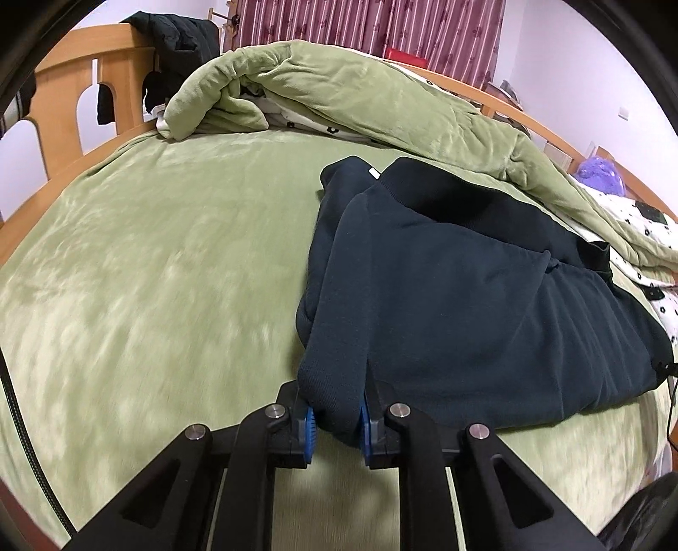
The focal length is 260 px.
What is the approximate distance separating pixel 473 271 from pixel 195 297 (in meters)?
0.208

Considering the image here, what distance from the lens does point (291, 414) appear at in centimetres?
7.5

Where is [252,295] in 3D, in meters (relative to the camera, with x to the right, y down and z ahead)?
(-0.062, 0.000, 0.188)

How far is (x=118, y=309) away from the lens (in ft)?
0.512

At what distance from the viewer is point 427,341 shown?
0.138m

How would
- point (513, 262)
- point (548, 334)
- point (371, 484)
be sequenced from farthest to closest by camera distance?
point (513, 262)
point (548, 334)
point (371, 484)

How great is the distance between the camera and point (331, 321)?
9.9 cm

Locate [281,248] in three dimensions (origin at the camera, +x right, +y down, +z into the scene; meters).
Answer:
(-0.048, -0.041, 0.228)

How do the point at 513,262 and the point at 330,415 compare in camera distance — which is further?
the point at 513,262

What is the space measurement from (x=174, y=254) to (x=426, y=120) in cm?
62.3

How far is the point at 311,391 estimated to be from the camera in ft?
0.264

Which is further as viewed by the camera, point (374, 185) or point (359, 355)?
point (374, 185)

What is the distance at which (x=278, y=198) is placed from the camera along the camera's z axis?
0.290 metres

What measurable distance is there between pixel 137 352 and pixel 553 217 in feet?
2.703

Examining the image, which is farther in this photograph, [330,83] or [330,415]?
[330,83]

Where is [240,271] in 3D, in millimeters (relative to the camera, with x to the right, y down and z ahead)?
(-77, -19, 203)

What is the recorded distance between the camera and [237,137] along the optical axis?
18.68 inches

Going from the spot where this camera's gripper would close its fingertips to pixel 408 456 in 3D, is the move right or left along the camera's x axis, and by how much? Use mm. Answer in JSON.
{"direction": "right", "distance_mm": 19}

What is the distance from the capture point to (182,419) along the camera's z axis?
0.117 meters

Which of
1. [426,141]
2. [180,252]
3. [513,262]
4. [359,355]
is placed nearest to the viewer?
[359,355]

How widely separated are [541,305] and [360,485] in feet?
0.619

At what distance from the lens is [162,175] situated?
0.321 metres

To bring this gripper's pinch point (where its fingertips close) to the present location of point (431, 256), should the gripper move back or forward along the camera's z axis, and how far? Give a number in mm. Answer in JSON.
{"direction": "forward", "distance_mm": 46}

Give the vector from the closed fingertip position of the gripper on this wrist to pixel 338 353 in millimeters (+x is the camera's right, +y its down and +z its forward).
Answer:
(1, -15, -42)

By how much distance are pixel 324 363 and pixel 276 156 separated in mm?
412

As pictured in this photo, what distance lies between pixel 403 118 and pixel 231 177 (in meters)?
0.430

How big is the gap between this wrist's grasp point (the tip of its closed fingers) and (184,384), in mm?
92
